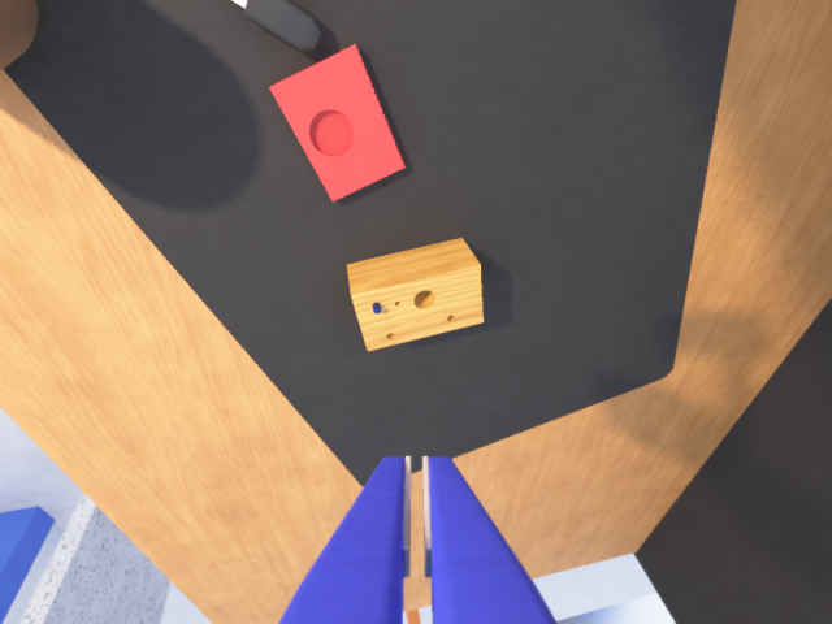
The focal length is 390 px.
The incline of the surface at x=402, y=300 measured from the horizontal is 4 deg.
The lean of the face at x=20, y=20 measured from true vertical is 9 deg.
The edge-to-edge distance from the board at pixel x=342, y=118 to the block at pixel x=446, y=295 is 5 cm.
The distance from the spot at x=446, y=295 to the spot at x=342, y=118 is 13 cm.
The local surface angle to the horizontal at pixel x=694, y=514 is 90 deg.
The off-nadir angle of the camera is 38 deg.
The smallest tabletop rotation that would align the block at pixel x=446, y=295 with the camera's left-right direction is 8 deg.
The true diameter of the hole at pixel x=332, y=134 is 3 cm.
